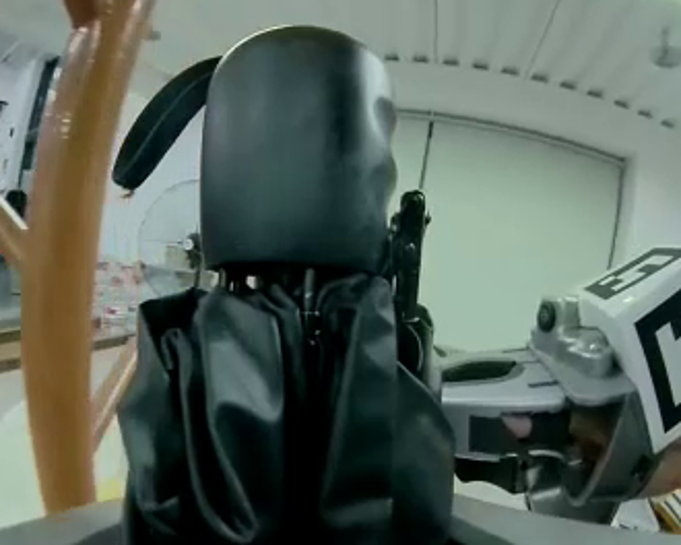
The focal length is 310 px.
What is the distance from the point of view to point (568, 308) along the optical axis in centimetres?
17.5

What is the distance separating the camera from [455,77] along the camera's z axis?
2.55 metres

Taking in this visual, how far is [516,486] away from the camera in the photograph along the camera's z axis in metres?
0.17

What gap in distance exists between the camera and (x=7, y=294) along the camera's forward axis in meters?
2.21

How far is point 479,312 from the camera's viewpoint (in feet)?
9.07

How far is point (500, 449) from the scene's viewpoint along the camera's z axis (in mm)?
131

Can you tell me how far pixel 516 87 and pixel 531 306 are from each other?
1.88m

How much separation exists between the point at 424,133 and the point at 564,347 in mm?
3102

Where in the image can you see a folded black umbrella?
[285,426]

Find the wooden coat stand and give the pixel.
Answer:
(69, 263)

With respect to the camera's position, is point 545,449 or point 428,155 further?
point 428,155

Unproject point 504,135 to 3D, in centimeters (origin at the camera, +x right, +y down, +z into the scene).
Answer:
(150.0, -127.2, 272.9)

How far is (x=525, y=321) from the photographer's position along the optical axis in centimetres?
266.5

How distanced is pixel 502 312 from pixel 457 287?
1.536ft

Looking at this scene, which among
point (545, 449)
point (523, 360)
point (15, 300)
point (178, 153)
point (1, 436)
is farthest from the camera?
point (178, 153)

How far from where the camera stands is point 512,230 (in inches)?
107.42

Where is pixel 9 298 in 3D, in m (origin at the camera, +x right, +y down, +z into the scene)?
(-3.363, 0.098, 2.136)

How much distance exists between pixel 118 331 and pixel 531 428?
3.32 meters

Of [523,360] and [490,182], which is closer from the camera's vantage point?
[523,360]
